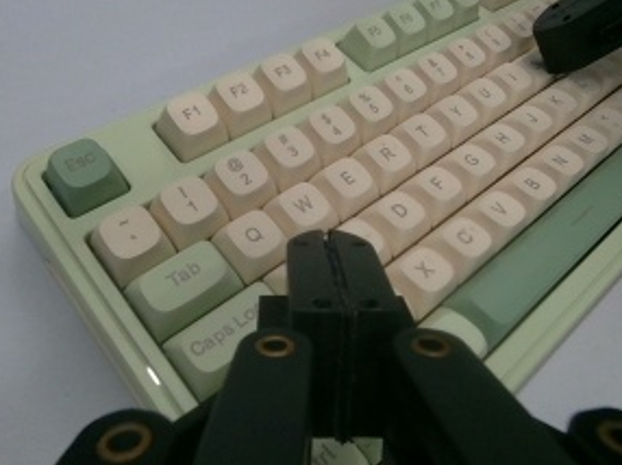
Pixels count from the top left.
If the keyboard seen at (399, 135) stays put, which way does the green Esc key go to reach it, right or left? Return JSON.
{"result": "right"}
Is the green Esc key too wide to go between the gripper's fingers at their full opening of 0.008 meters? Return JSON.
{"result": true}
